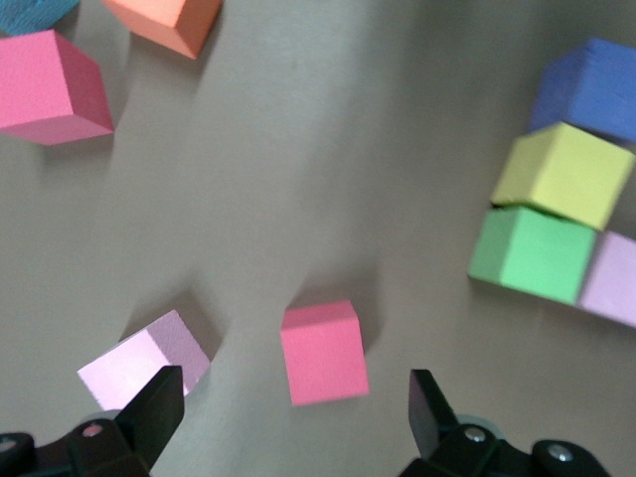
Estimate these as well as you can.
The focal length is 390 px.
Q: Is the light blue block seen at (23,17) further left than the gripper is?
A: Yep.
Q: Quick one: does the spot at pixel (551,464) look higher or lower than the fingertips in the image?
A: Lower.
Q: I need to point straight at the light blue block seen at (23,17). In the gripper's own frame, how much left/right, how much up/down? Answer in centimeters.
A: Left by 23 cm, then up by 23 cm.
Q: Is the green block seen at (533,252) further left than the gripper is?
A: Nope.
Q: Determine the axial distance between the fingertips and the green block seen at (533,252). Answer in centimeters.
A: 13 cm.
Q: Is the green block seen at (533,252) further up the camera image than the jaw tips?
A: Yep.
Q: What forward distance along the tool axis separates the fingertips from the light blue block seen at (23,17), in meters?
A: 0.17 m.
